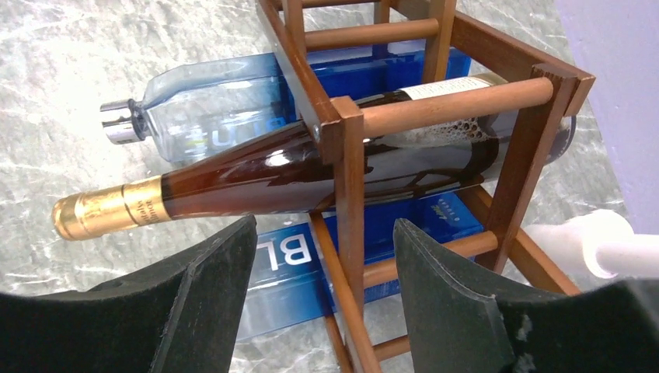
Question: Comparing the wine bottle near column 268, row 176 with the wine rack near column 545, row 91, which one lies farther from the fingertips of the gripper?
Answer: wine rack

Question: Which way, left or right, should the wine bottle be dragged across the image to reach the gold cap near column 97, row 213?
Answer: left

Question: To head to the wine rack near column 545, row 91, should the gold cap near column 97, row 213 move down or up in the image?
Answer: up

